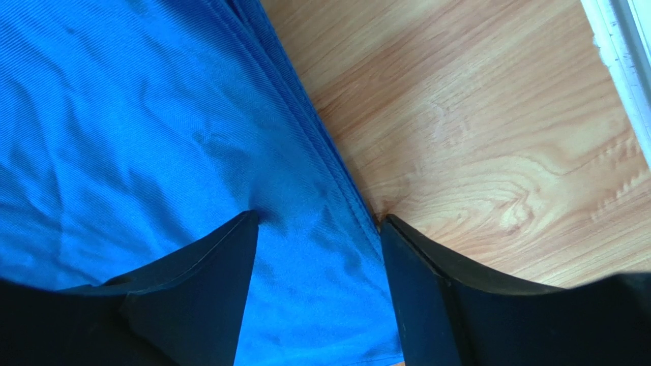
The cloth at (x=164, y=135), left or right of the fingertips, and how much?
64 millimetres left.
The cloth at (x=164, y=135) — how far ahead of the fingertips along the approach axis?
Approximately 18 millimetres.
